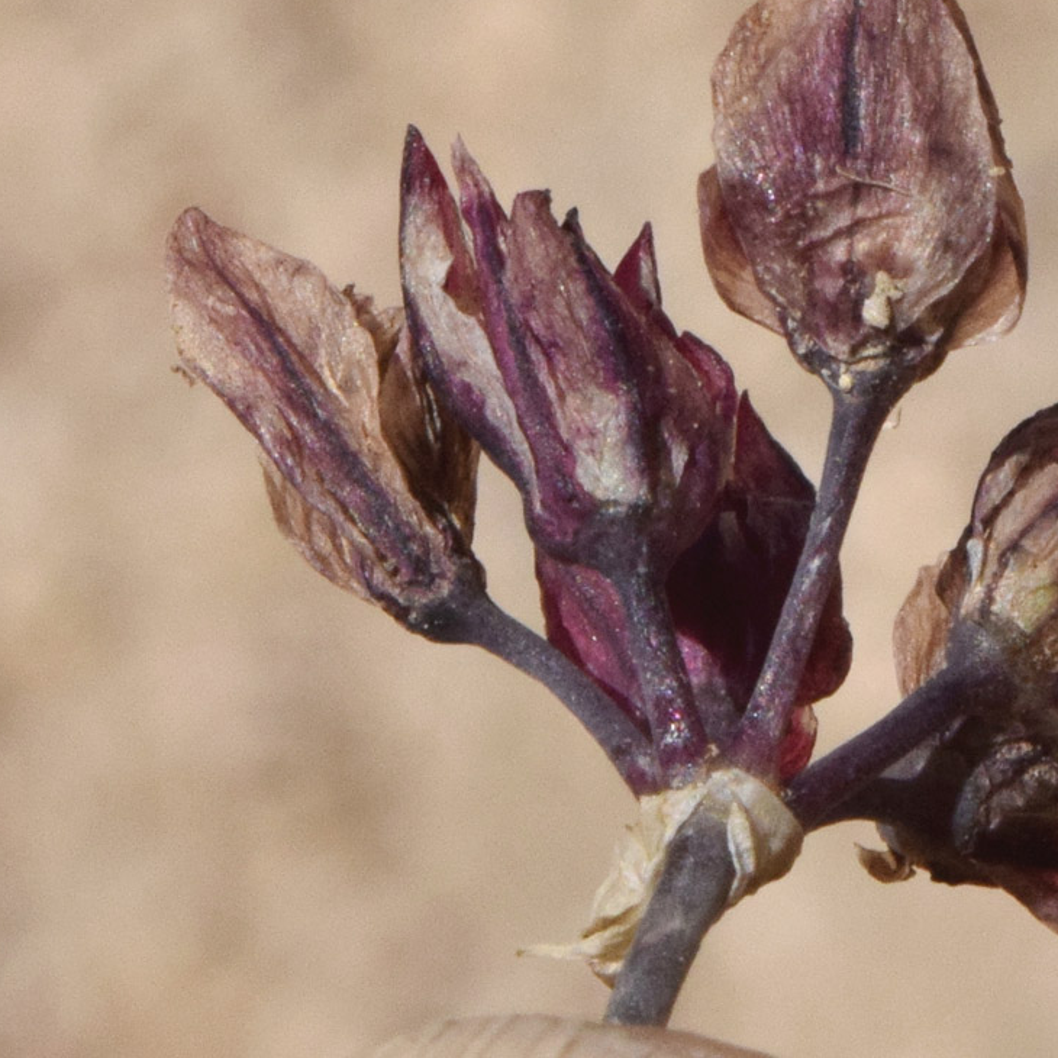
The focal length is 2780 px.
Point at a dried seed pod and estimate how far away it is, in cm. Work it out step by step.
Pixel: (331, 419)
Endpoints: (189, 210), (460, 610)
Size in pixels = sqrt((460 - 189)^2 + (610 - 210)^2) = 483 px
Physical size ≈ 1.2 cm
Depth = focal length * physical size / size in pixels = 2780 * 1.2 / 483 = 6.9 cm
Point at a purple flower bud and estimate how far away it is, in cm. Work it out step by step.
Pixel: (563, 368)
Endpoints: (406, 145), (692, 538)
Size in pixels = sqrt((692 - 406)^2 + (538 - 145)^2) = 486 px
Physical size ≈ 1.2 cm
Depth = focal length * physical size / size in pixels = 2780 * 1.2 / 486 = 6.9 cm
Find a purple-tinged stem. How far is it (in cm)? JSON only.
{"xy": [813, 573], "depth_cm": 6.7}
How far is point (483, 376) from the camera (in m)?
0.069
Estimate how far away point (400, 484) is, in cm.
7.0
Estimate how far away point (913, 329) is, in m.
0.070
